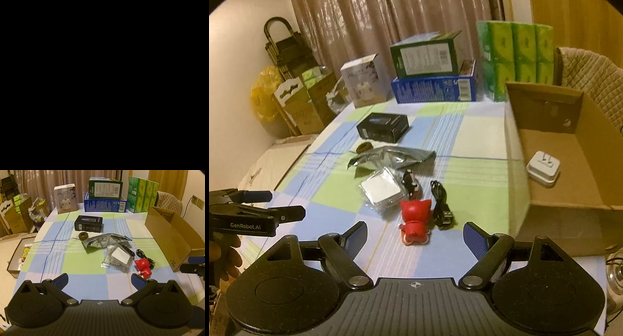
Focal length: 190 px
Question: What is the depth value of the spot at pixel 271,139, in cm? No need to be exact. Just the number.
Answer: 145

Question: What's the depth to the white plug adapter at 543,168, in cm? No need to be exact. Just the number.
Answer: 30

Question: Work out how far the silver foil pouch at 389,159 is from the camera's viewpoint. (Unit: cm) No need to be exact. Just the number.
Answer: 40

